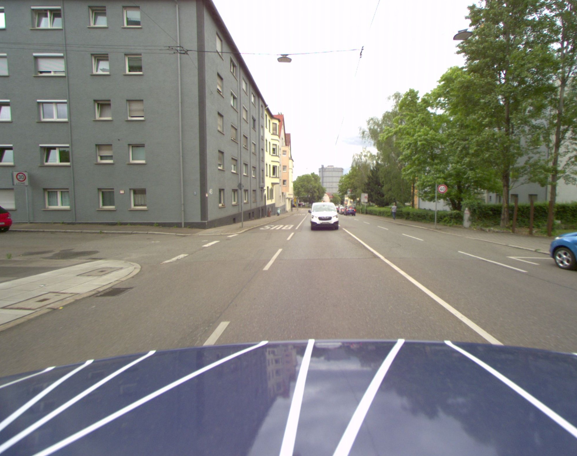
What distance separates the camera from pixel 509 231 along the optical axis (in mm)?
15152

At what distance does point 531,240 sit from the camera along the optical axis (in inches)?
512

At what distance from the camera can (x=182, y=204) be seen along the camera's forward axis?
16.5 m

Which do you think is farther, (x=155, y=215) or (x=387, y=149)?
(x=387, y=149)

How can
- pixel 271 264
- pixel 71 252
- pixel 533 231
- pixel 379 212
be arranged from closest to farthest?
pixel 271 264, pixel 71 252, pixel 533 231, pixel 379 212

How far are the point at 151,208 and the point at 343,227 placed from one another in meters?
12.8

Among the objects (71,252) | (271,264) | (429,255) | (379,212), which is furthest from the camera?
(379,212)

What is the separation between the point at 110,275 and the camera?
290 inches

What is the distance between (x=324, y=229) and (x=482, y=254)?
10.1 m

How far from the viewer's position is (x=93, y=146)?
16633mm

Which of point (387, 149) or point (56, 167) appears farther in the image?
point (387, 149)

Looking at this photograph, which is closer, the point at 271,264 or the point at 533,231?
the point at 271,264

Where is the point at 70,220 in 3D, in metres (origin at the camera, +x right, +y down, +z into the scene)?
(-13.10, -0.56, 17.45)

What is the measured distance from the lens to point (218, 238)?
14408 mm

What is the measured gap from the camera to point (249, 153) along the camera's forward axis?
87.9ft

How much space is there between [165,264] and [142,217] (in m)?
9.80

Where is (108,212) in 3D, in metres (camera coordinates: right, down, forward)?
(-10.79, -1.01, 17.14)

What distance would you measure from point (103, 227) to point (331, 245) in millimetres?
13962

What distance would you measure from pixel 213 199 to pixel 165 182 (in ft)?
9.53

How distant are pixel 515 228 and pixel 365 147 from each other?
158ft

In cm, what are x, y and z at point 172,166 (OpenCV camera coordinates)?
(-680, -372, 1630)

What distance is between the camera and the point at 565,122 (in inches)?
495

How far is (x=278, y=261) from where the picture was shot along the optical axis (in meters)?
8.28
